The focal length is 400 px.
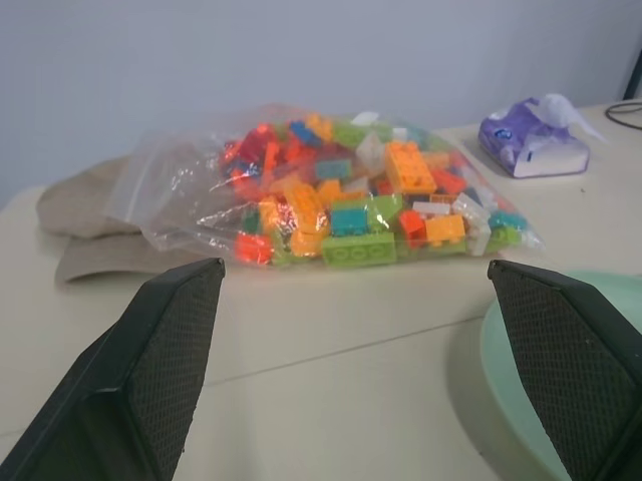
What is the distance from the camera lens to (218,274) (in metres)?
0.10

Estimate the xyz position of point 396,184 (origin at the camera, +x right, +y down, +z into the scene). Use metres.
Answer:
(0.065, -0.049, 0.338)

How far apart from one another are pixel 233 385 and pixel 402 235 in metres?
0.17

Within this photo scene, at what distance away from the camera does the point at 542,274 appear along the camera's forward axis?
0.277 feet

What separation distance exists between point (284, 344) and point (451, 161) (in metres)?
0.23

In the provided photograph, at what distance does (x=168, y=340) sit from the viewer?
6.7cm

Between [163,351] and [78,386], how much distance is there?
13mm

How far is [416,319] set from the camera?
30.0 centimetres

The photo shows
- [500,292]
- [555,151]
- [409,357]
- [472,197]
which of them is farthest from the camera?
[555,151]

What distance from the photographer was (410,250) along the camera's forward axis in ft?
1.09

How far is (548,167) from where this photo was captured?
0.47 meters

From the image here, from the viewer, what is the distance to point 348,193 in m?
0.35

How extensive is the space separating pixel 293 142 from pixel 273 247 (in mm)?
117

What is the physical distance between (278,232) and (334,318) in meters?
0.09

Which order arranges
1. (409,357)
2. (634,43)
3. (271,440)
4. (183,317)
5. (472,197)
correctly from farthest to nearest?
(634,43), (472,197), (409,357), (271,440), (183,317)

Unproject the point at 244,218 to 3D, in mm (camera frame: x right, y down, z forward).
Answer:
(-66, -20, 339)

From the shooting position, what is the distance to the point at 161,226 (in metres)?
0.30

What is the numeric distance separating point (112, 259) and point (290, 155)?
0.608 feet

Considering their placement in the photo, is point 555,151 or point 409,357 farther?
point 555,151

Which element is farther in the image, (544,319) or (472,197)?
(472,197)

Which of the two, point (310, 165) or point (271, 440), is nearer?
point (271, 440)

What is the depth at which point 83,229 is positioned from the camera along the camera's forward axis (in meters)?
0.37

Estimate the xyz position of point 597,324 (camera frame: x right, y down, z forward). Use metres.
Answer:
(0.046, 0.014, 0.065)
